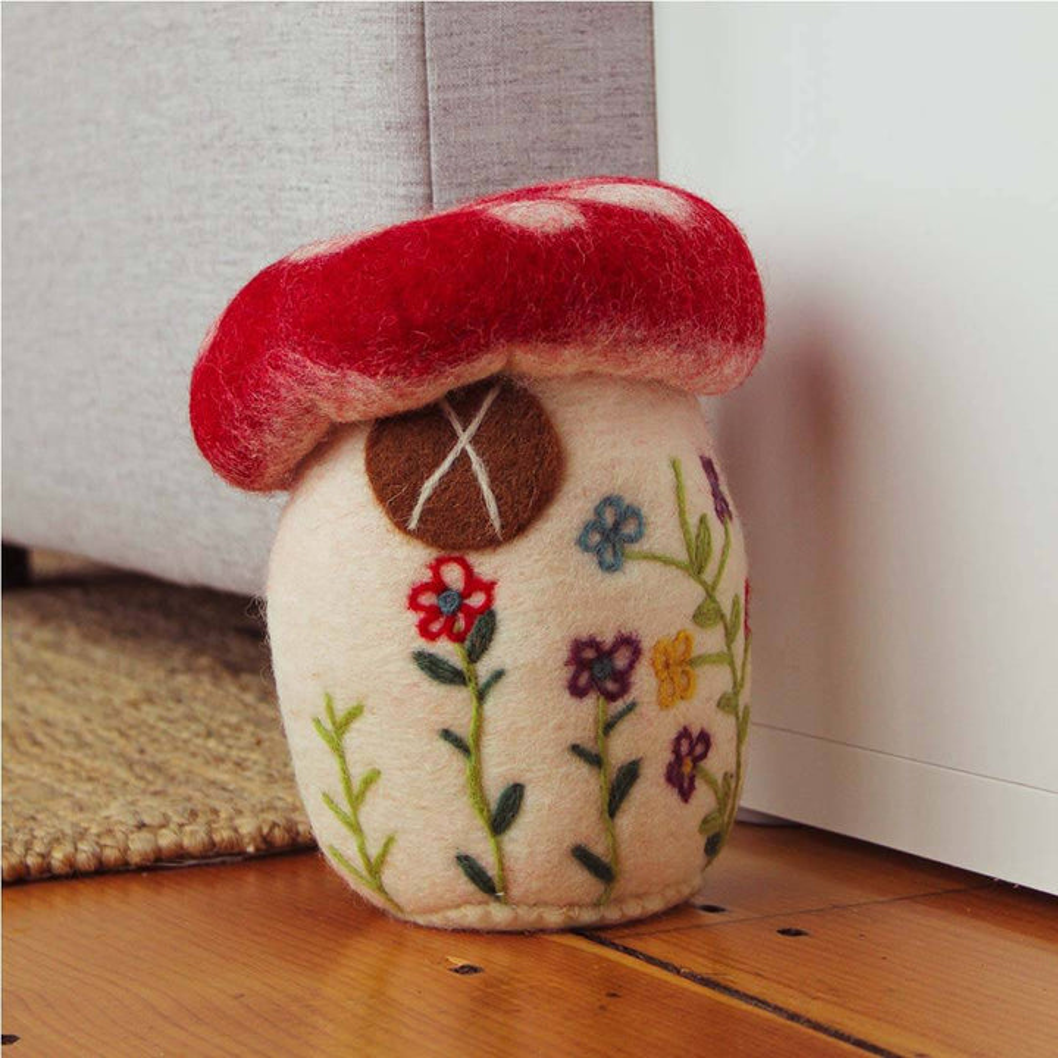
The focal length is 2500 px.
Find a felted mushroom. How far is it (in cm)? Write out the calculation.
Location: (503, 542)
Edges: (479, 202), (526, 925)
Span in pixels = √((526 − 479)² + (925 − 202)²) = 725 px
True span ≈ 26.1 cm
Distance = focal length × true span ÷ span in pixels = 2500 × 26.1 ÷ 725 = 90.0 cm
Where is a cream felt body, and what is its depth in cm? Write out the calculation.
Location: (532, 694)
Edges: (418, 919), (629, 381)
Span in pixels = √((629 − 418)² + (919 − 381)²) = 578 px
True span ≈ 21.0 cm
Distance = focal length × true span ÷ span in pixels = 2500 × 21.0 ÷ 578 = 90.8 cm
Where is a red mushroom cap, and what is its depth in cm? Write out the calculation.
Location: (473, 315)
Edges: (191, 381), (747, 253)
Span in pixels = √((747 − 191)² + (381 − 253)²) = 571 px
True span ≈ 20.0 cm
Distance = focal length × true span ÷ span in pixels = 2500 × 20.0 ÷ 571 = 87.6 cm
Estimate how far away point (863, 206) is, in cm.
99.8
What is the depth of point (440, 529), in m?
0.89
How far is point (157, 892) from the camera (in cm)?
103.0
